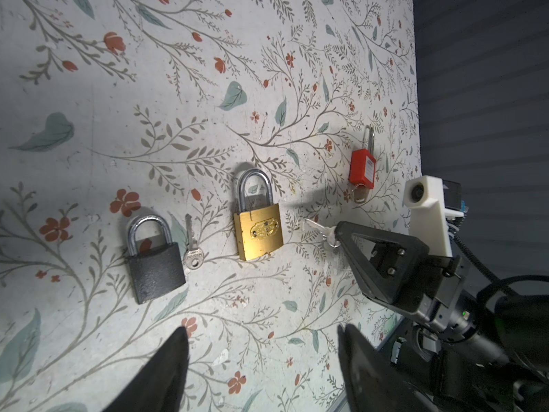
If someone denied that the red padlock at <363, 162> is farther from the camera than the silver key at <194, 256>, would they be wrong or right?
Wrong

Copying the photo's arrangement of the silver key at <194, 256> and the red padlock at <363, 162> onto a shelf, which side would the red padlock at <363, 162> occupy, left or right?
Right

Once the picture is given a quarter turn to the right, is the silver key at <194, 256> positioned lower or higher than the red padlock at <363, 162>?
Higher

